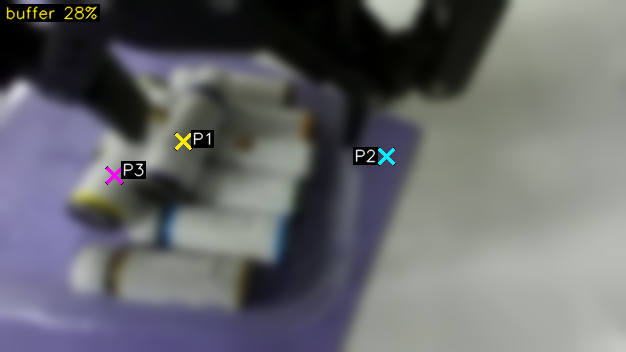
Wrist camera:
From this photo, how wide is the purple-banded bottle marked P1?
2.3 cm
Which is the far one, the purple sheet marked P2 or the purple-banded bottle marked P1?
The purple sheet
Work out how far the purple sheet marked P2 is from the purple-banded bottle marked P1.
12.9 cm
